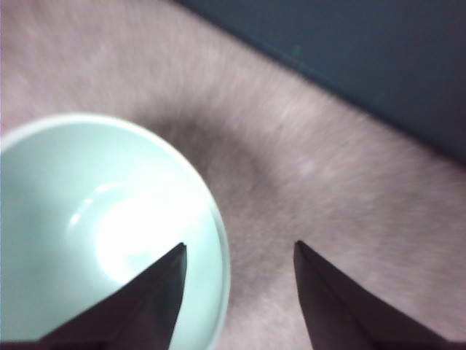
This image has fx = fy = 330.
[INFO] distance from fingertips to the teal bowl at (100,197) (inches): 3.6
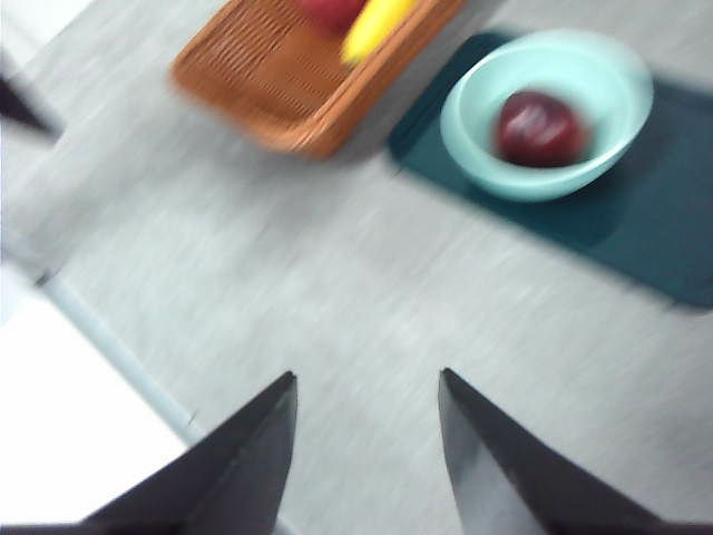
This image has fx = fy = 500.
[INFO] distance from fingertips to the glossy maroon plum at (538,133) (inches): 10.1
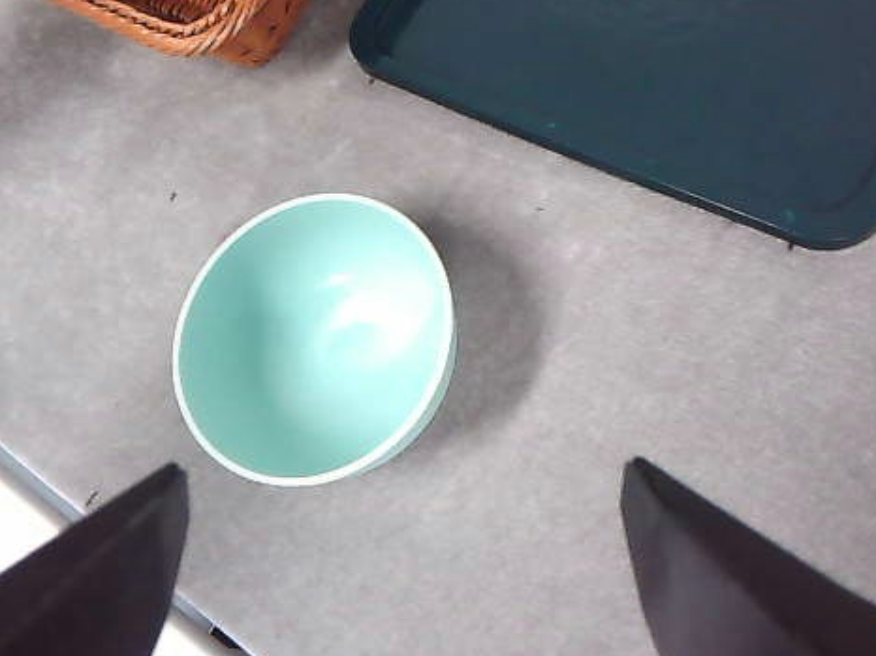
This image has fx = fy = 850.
[INFO] distance from fingertips to the teal bowl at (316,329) (inches): 10.6
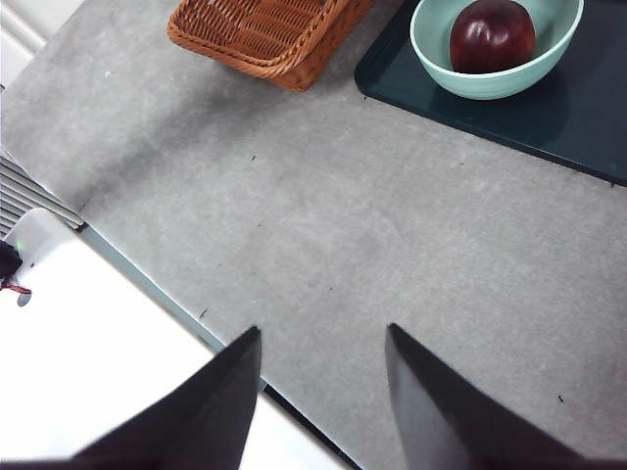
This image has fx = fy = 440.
[INFO] distance from fingertips to the bowl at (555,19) (inches): 13.4
